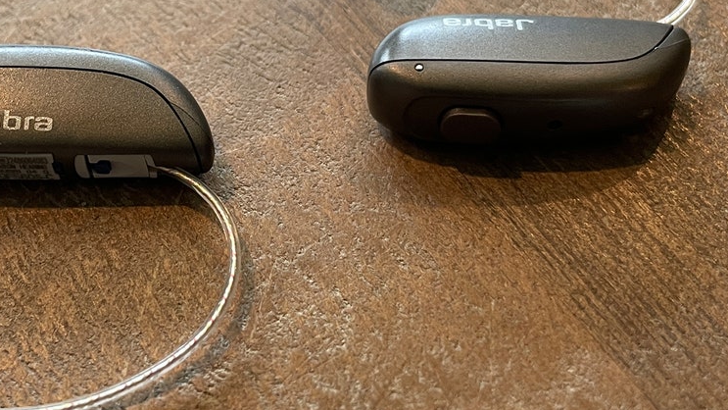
Let me check the distance from the spot at pixel column 337, row 187 to the glossy grey shell at pixel column 523, row 74. Roughly is fine. Say it as you would aloud. -> two centimetres
What distance is the glossy grey shell at pixel column 523, row 74 from the camera at? Roughly is fine. Say it as you would aloud. -> fifteen centimetres
How far off is the spot at pixel column 337, row 187 from whoever took this picture? Roughly is fine. Say it as you would aloud. -> sixteen centimetres
Distance of the spot at pixel column 292, row 209 from the lens? Roughly is fine. Say it as you would aloud. -> sixteen centimetres
Give me the range from the camera to the spot at pixel column 468, row 89. Roughly is fine. Say it as you would aloud. -> fifteen centimetres
Depth to the spot at pixel column 267, row 336, please. Roughly is fine. Say it as you would aloud. -> fifteen centimetres
